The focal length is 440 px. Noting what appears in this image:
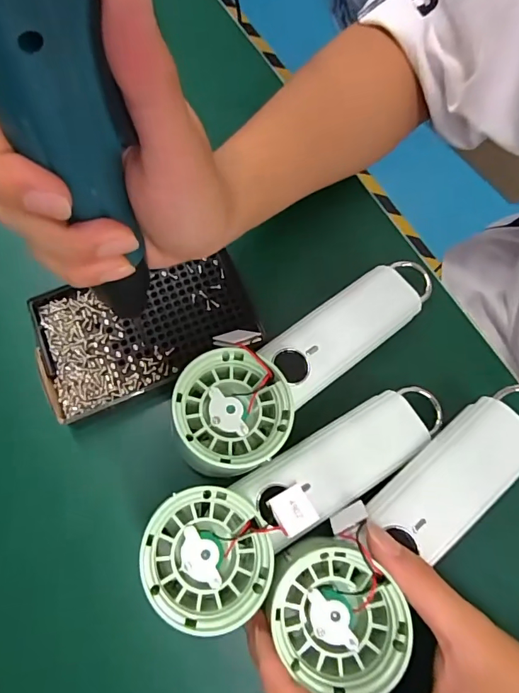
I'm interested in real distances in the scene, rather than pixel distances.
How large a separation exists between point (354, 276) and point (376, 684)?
263 millimetres

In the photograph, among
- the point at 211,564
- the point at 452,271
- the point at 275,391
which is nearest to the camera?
the point at 211,564

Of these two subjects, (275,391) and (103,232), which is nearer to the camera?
(103,232)

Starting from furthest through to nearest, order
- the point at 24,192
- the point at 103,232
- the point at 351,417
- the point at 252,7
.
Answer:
the point at 252,7 > the point at 351,417 > the point at 103,232 > the point at 24,192

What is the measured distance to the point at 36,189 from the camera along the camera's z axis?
13.2 cm

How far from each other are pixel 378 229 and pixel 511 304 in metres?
0.129

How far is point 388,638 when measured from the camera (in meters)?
0.216

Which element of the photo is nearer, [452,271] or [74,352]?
[74,352]

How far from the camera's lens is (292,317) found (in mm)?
364

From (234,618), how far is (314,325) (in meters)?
0.161

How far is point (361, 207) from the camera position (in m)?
0.349

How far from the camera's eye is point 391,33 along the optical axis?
11.20 inches

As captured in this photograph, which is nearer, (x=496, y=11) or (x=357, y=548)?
(x=357, y=548)

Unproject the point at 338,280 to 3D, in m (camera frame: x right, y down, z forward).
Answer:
(0.061, -0.054, 0.365)

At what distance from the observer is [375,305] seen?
29.0 centimetres

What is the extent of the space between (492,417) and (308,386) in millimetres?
103

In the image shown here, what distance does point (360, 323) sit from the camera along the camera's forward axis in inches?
11.08

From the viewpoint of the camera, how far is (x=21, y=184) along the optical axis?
130 mm

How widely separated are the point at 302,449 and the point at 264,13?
1.487 m

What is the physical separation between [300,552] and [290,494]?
2.8 cm

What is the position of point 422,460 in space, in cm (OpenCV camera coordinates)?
(8.9, 6.4, 26.2)

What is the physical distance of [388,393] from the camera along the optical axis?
0.925 feet

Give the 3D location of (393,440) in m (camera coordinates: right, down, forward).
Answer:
(0.074, 0.054, 0.264)
